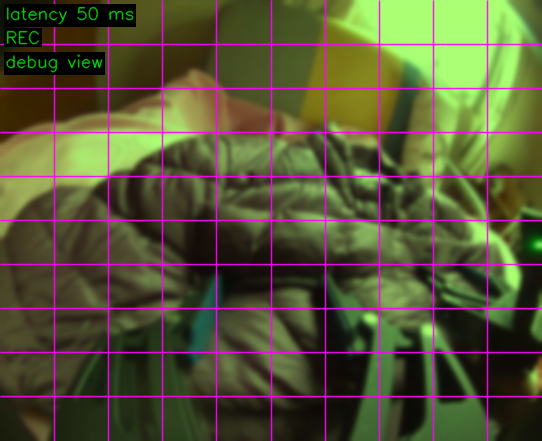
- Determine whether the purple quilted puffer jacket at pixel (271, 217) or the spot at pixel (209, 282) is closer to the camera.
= spot at pixel (209, 282)
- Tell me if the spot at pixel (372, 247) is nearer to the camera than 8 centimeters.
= No
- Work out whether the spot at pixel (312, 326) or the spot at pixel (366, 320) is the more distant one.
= spot at pixel (312, 326)
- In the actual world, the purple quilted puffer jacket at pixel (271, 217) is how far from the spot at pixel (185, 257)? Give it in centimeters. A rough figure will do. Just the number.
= 6
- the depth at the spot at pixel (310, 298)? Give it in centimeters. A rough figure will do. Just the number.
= 10
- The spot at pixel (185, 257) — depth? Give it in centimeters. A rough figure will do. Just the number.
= 11
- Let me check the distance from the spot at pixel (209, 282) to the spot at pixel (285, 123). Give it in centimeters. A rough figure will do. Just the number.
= 68
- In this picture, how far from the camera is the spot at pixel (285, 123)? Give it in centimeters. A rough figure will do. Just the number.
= 66
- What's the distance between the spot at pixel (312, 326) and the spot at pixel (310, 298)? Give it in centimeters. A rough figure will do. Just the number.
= 2
